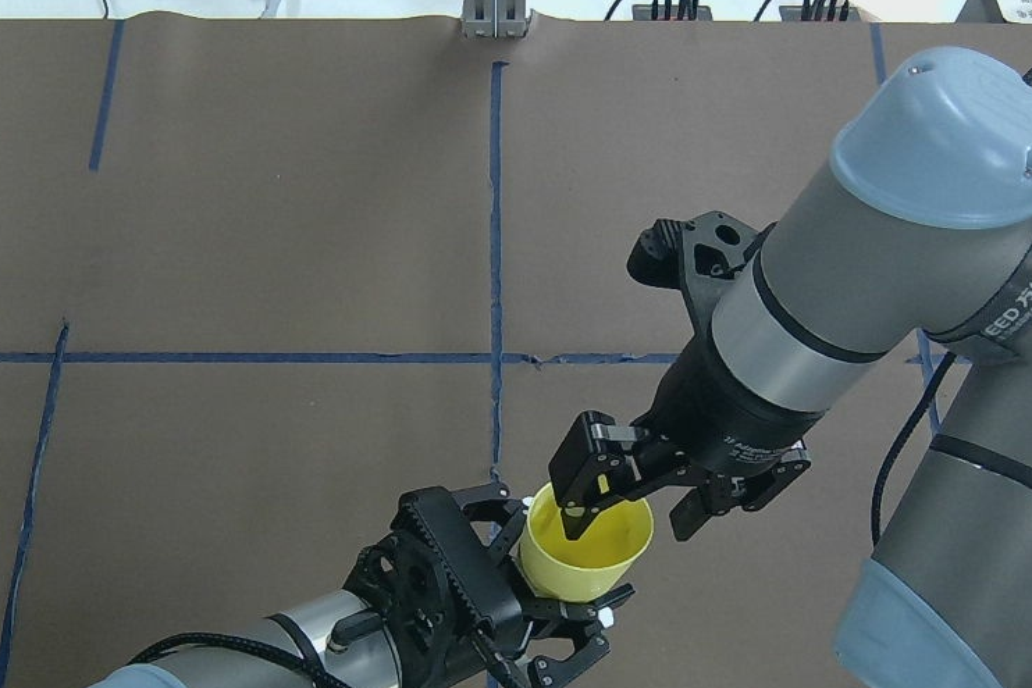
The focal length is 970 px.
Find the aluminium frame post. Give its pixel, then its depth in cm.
(493, 6), 99.0 cm
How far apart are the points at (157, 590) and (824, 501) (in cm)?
57.8
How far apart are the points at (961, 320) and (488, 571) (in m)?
0.239
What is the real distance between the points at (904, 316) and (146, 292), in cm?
73.6
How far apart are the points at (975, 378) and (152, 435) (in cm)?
68.8
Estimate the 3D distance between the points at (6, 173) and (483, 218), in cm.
48.1
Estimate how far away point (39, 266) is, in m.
0.930
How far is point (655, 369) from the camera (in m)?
0.894
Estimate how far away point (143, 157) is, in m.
0.974
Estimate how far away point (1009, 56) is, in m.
1.024
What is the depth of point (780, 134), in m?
0.988
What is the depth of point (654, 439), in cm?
51.5
